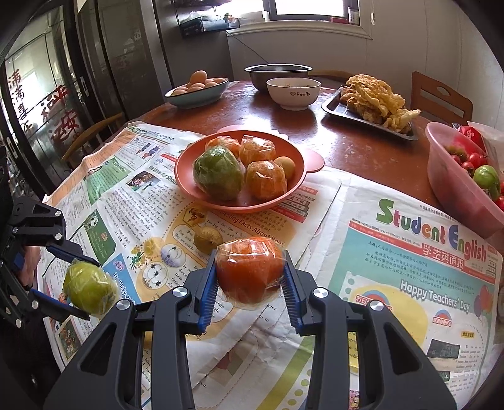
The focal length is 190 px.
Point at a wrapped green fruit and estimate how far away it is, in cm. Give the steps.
Pixel: (217, 173)
Edge pixels: (201, 155), (238, 193)
Span in the image = √((238 − 201)² + (193 − 155)²) = 53 px
True span ≈ 5.0 cm
Depth = focal length × true span ÷ span in the image = 190 × 5.0 ÷ 53 = 17.9 cm
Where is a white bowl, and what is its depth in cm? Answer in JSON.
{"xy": [293, 93], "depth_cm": 31.0}
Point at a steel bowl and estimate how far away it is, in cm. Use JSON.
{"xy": [277, 73], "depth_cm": 37.5}
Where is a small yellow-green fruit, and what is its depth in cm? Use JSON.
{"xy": [207, 240], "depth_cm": 15.2}
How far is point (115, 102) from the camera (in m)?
0.945
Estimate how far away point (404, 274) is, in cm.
12.1
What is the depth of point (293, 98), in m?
0.322
